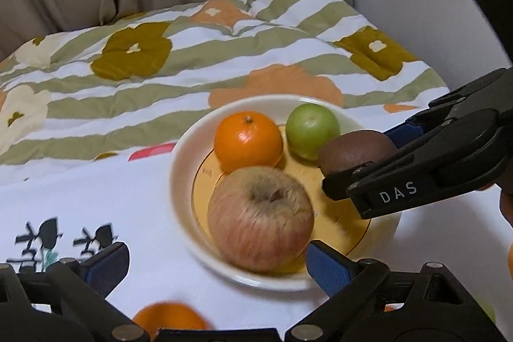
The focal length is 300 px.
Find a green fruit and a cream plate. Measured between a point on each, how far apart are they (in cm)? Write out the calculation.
Green fruit: at (312, 130), depth ≈ 25.3 cm
Cream plate: at (181, 179), depth ≈ 26.4 cm
Gap across the image ≈ 12.2 cm
Depth gap = 26.4 - 25.3 = 1.1 cm
Total distance = √(gap across the image² + depth gap²) = √(12.2² + 1.1²) = 12.2 cm
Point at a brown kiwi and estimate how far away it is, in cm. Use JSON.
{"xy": [354, 150], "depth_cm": 19.7}
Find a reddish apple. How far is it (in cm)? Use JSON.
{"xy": [260, 217], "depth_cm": 17.8}
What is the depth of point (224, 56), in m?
0.713
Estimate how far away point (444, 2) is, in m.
0.630
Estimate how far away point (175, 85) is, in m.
0.707
